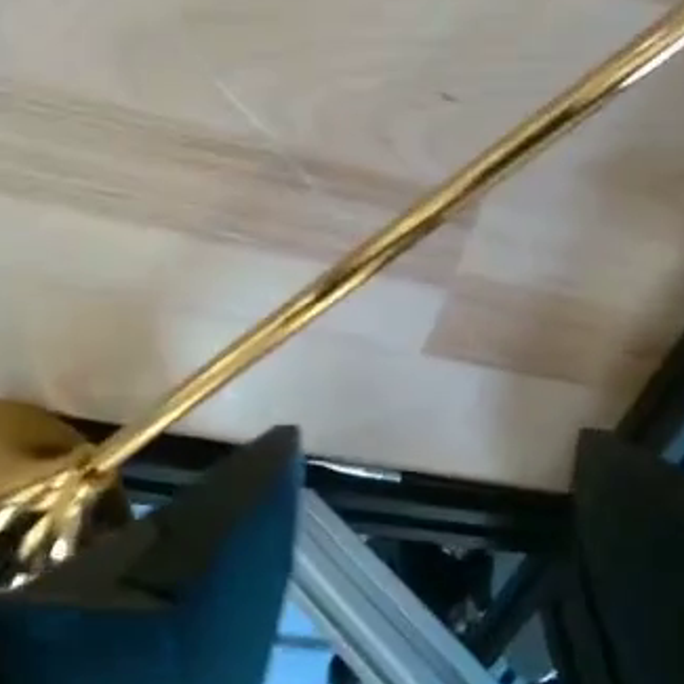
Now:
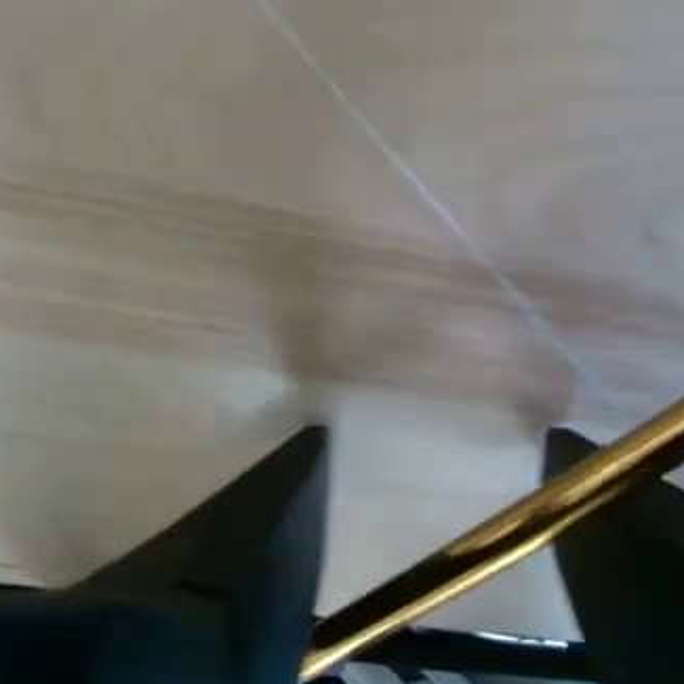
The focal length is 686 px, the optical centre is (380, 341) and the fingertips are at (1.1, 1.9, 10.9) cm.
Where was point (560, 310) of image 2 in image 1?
[335, 188]
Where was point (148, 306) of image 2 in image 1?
[66, 174]
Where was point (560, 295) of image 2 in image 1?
[334, 178]
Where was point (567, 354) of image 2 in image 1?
[342, 218]
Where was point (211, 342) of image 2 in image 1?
[109, 203]
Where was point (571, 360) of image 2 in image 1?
[345, 223]
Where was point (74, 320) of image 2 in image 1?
[19, 183]
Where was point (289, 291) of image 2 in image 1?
[159, 169]
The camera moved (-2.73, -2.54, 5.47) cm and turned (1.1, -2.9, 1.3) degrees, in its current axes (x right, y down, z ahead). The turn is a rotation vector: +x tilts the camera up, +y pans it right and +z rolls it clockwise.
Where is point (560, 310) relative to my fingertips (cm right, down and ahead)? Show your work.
Match in image 1: (335, 188)
Lens distortion: small
With the camera's turn undone = (335, 188) rotated by (-1.1, 2.9, -1.3) degrees = (367, 203)
Shift in x = 367 − 560 = -193 px
Pixels from centre = 367 − 380 = -13 px
Depth = (focal length × move right − pixels from centre × move ahead) / shift = (686 × (-2.73) − (-13) × 5.47) / (-193) = (-1872.78 − (-71.11)) / (-193) = -1801.67 / (-193) = 9.3 cm
Right of the camera = (x − centre x) × depth / focal length = (560 − 380) × 9.3 / 686 = 2.4 cm
Down from the camera = (y − centre y) × depth / focal length = (310 − 341) × 9.3 / 686 = -0.4 cm
From the fingertips = (right, down, depth) − fingertips = (2.4, -0.4, 9.3) − (1.1, 1.9, 10.9) = (1.3, -2.3, -1.6) cm
If I closed now, would that point be between the fingertips? no
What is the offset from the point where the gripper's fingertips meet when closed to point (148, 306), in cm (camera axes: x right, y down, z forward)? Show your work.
Match in image 1: (66, 174)
Lens distortion: small
With the camera's turn undone = (66, 174) rotated by (-1.1, 2.9, -1.3) degrees = (105, 198)
Shift in y = 198 − 306 = -108 px
Pixels from centre = 198 − 341 = -143 px
Depth = (focal length × move down − pixels from centre × move ahead) / shift = (686 × (-2.54) − (-143) × 5.47) / (-108) = (-1742.44 − (-782.21)) / (-108) = -960.23 / (-108) = 8.9 cm
Right of the camera = (x − centre x) × depth / focal length = (148 − 380) × 8.9 / 686 = -3.0 cm
Down from the camera = (y − centre y) × depth / focal length = (306 − 341) × 8.9 / 686 = -0.5 cm
From the fingertips = (right, down, depth) − fingertips = (-3.0, -0.5, 8.9) − (1.1, 1.9, 10.9) = (-4.1, -2.4, -2.0) cm
If I closed now, would that point be between the fingertips? no
